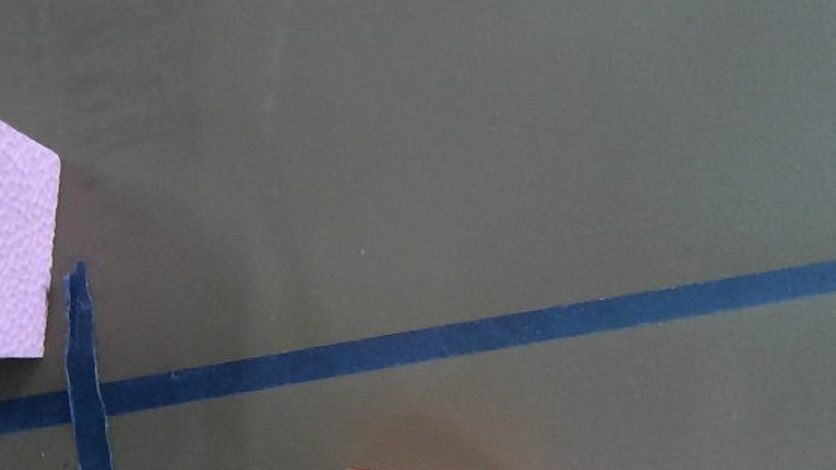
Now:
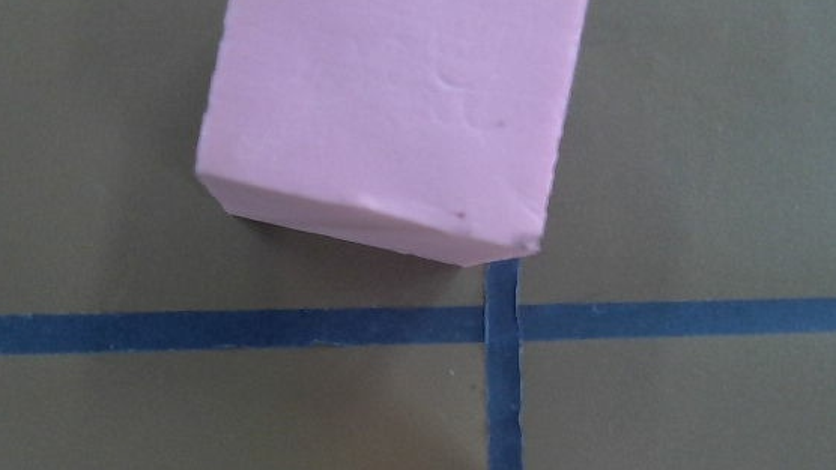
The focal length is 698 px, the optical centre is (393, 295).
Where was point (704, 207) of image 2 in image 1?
[268, 268]
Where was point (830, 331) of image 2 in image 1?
[413, 362]
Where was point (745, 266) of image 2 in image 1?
[316, 315]
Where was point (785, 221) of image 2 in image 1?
[351, 267]
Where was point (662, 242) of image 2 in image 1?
[231, 306]
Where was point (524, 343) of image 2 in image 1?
[109, 418]
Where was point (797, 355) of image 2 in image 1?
[382, 390]
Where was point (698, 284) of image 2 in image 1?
[272, 339]
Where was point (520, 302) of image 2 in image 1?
[102, 381]
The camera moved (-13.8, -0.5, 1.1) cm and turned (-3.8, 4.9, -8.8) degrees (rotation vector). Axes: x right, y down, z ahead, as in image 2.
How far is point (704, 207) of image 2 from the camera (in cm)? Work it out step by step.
Match in image 1: (268, 268)
Lens distortion: small
Without the rotation = (268, 268) rotated by (3.8, -4.9, 8.8) degrees = (214, 197)
Parallax in x = 214 − 704 = -490 px
Pixels from centre = 214 − 393 = -179 px
Depth = (focal length × move right − pixels from centre × move ahead) ÷ parallax = (698 × (-13.8) − (-179) × 1.1) ÷ (-490) = (-9632.4 − (-196.9)) ÷ (-490) = -9435.5 ÷ (-490) = 19.3 cm
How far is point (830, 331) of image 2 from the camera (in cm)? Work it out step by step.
Match in image 1: (413, 362)
Lens distortion: small
Without the rotation = (413, 362) rotated by (3.8, -4.9, 8.8) degrees = (347, 313)
Parallax in x = 347 − 830 = -483 px
Pixels from centre = 347 − 393 = -46 px
Depth = (focal length × move right − pixels from centre × move ahead) ÷ parallax = (698 × (-13.8) − (-46) × 1.1) ÷ (-483) = (-9632.4 − (-50.6)) ÷ (-483) = -9581.8 ÷ (-483) = 19.8 cm
